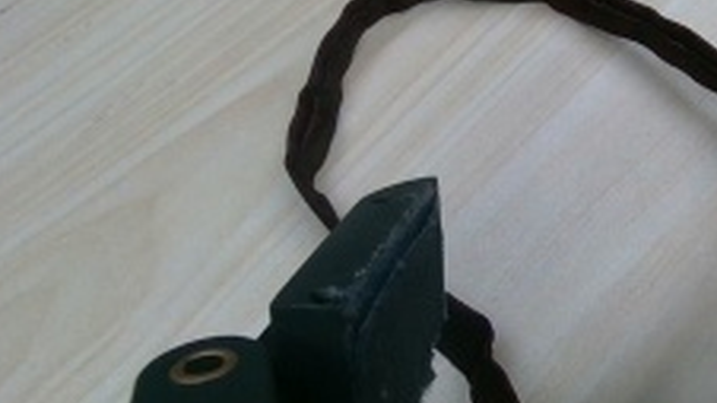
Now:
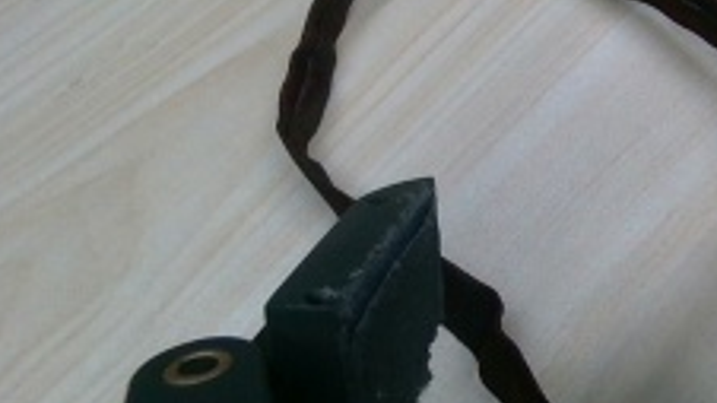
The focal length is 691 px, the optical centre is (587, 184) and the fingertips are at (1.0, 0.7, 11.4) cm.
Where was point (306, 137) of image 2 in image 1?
[312, 171]
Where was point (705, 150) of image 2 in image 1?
[691, 183]
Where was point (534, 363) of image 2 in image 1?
[521, 388]
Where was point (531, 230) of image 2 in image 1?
[523, 259]
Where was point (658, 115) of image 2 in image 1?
[646, 149]
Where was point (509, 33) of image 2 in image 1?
[506, 70]
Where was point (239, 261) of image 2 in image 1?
[248, 288]
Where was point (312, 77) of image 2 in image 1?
[318, 114]
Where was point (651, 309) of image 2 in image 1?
[636, 336]
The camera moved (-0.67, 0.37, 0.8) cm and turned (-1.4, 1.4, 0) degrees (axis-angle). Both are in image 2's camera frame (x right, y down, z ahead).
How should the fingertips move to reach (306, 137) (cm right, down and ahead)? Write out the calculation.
In image 1: (312, 171)
Lens distortion: small
Corrected for the turn = (312, 171) rotated by (1.4, -1.4, 0) degrees = (292, 154)
Disparity in y = 154 - 137 = 17 px
Pixels from centre = 154 - 184 = -30 px
Depth = (focal length * move down - pixels from centre * move ahead) / disparity = (691 * 0.37 - (-30) * 0.8) / 17 = (255.67 - (-24)) / 17 = 279.67 / 17 = 16.5 cm
Right of the camera = (x - centre x) * depth / focal length = (306 - 587) * 16.5 / 691 = -6.7 cm
Down from the camera = (y - centre y) * depth / focal length = (137 - 184) * 16.5 / 691 = -1.1 cm
From the fingertips = (right, down, depth) - fingertips = (-6.7, -1.1, 16.5) - (1.0, 0.7, 11.4) = (-7.7, -1.8, 5.1) cm
Would closing now pinch that exact spot? no
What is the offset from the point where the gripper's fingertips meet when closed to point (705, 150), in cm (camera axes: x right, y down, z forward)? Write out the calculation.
In image 1: (691, 183)
Lens distortion: small
Corrected for the turn = (691, 183) rotated by (1.4, -1.4, 0) degrees = (674, 166)
Disparity in x = 674 - 705 = -31 px
Pixels from centre = 674 - 587 = 87 px
Depth = (focal length * move right - pixels from centre * move ahead) / disparity = (691 * (-0.67) - 87 * 0.8) / (-31) = (-462.97 - 69.6) / (-31) = -532.57 / (-31) = 17.2 cm
Right of the camera = (x - centre x) * depth / focal length = (705 - 587) * 17.2 / 691 = 2.9 cm
Down from the camera = (y - centre y) * depth / focal length = (150 - 184) * 17.2 / 691 = -0.8 cm
From the fingertips = (right, down, depth) - fingertips = (2.9, -0.8, 17.2) - (1.0, 0.7, 11.4) = (1.9, -1.5, 5.8) cm
Would closing now pinch that exact spot? no
